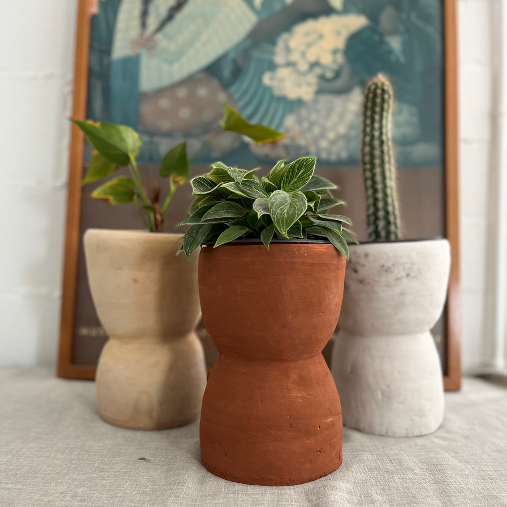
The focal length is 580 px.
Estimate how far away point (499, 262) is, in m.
0.93
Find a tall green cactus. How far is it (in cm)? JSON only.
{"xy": [379, 161], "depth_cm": 74.9}
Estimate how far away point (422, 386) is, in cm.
69.9
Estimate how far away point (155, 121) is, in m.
0.93
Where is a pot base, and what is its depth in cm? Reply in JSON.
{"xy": [271, 422], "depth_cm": 58.5}
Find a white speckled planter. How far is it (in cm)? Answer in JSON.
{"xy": [392, 338], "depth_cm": 71.0}
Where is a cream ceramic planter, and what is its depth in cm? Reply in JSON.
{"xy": [146, 328], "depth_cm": 71.6}
